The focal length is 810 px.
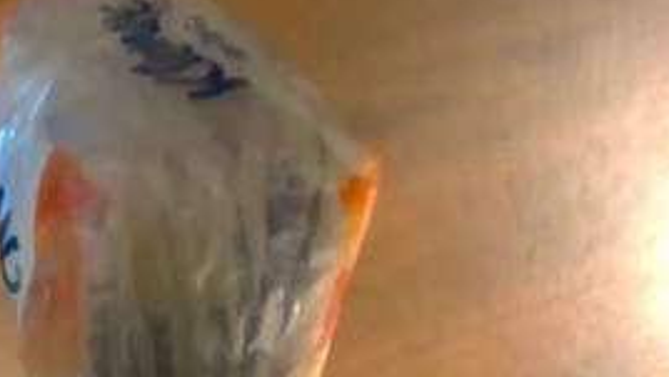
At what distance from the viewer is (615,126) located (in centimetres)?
25.2

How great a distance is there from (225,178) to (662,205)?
22.2cm

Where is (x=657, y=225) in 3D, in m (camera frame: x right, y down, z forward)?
(0.093, 0.010, 0.266)

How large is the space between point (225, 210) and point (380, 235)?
0.20m

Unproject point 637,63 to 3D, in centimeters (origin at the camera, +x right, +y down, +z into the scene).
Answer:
(8.3, -3.6, 24.4)

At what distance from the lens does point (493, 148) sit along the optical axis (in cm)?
25.2

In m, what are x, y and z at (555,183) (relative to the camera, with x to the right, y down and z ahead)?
(0.063, -0.002, 0.258)

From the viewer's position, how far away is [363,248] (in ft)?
0.86

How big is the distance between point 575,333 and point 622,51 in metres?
0.09

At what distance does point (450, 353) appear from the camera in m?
0.28

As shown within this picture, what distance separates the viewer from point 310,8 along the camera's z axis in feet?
0.75

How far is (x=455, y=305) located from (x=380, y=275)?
0.03 m

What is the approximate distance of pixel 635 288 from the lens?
0.899 feet

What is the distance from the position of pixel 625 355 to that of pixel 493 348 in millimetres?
41

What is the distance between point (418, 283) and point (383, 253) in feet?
0.05

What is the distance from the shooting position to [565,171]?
25.6cm

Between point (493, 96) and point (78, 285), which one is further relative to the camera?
point (493, 96)

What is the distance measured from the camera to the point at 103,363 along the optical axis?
64 mm

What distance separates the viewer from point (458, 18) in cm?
23.5

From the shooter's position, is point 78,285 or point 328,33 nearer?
point 78,285
